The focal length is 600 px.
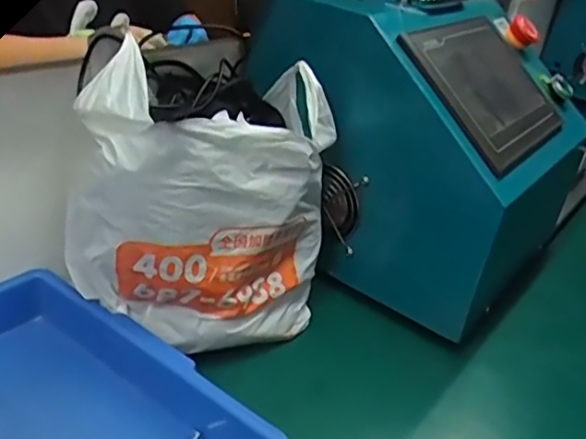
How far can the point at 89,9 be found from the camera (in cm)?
122.1

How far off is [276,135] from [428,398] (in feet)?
0.89

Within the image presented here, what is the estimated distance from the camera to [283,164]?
48.0 centimetres

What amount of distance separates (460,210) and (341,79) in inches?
6.35

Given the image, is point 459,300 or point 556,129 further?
point 556,129

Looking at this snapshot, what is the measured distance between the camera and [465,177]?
1.673 feet

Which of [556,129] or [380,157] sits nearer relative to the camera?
[380,157]

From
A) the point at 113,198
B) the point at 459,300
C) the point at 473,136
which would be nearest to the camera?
the point at 113,198

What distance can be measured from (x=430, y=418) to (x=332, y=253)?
188mm

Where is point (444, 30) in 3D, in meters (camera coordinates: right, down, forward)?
(0.142, -0.177, 0.562)

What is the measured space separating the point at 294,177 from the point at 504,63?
28.2 cm

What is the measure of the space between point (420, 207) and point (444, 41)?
0.509 ft

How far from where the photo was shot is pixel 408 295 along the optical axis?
0.59 metres

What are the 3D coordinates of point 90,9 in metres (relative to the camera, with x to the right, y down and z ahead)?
(-0.412, -0.428, 1.221)

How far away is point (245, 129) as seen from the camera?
0.45m

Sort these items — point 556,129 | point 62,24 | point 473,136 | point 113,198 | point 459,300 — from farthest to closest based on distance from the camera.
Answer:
1. point 62,24
2. point 556,129
3. point 459,300
4. point 473,136
5. point 113,198

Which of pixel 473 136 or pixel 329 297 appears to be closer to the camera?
pixel 473 136

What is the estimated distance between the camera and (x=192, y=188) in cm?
43.8

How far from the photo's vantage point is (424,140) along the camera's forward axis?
522 mm

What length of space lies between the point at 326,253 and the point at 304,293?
0.06 m

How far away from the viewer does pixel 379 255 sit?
595 mm

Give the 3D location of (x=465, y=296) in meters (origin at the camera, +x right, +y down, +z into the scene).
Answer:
(0.160, 0.071, 0.555)

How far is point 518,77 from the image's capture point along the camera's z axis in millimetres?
619
